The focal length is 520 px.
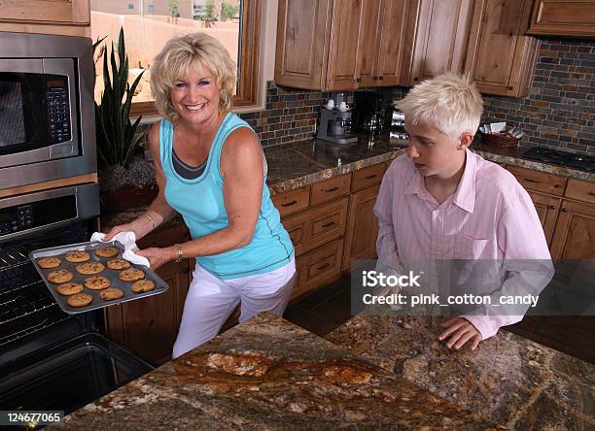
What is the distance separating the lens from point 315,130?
394 centimetres

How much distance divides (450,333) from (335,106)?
9.78 ft

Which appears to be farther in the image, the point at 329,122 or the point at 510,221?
the point at 329,122

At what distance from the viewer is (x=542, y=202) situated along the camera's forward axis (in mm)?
3676

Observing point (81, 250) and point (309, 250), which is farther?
point (309, 250)

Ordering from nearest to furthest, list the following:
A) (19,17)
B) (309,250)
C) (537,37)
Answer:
(19,17)
(309,250)
(537,37)

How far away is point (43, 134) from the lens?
1.48 m

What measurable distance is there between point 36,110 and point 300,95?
97.5 inches

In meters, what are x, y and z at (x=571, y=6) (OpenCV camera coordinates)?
(1.83, -1.40, 3.50)

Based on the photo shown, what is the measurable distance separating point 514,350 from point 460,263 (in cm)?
46

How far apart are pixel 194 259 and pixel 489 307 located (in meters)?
1.47

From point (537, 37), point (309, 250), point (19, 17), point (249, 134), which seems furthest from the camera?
point (537, 37)

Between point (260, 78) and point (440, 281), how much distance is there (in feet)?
7.17

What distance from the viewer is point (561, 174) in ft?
11.6

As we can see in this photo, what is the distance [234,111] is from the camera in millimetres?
3279

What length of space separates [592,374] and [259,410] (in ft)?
2.44

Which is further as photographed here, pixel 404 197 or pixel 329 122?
pixel 329 122

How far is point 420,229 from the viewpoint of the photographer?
1.67 metres

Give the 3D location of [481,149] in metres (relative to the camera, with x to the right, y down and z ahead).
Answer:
(1.39, -0.50, 3.95)

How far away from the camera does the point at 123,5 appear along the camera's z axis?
258 cm

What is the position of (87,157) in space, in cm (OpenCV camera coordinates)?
(-64, -18, 159)

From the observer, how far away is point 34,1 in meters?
1.35

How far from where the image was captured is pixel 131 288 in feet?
4.80
